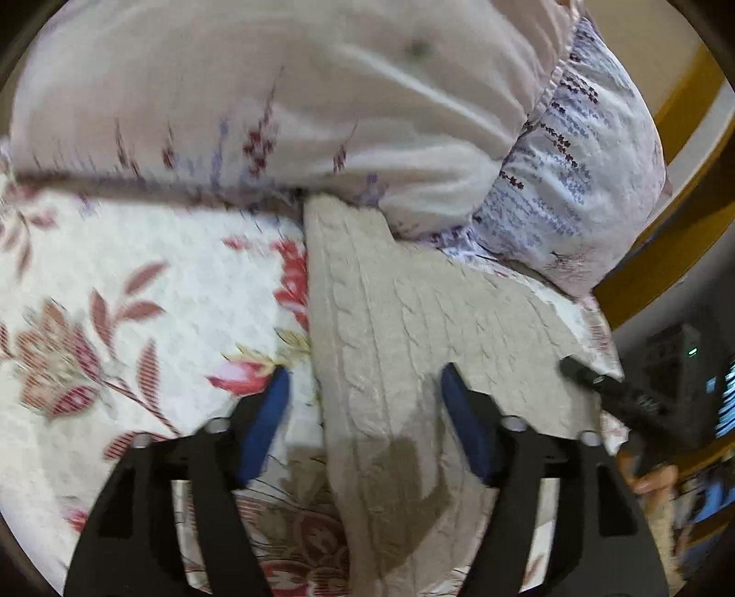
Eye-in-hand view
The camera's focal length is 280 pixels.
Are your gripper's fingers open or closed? They are open, with a wide gap between them.
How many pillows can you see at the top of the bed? There are two pillows.
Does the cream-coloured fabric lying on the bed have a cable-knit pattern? Yes, it does.
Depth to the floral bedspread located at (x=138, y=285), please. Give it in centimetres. That's 12.7 centimeters.
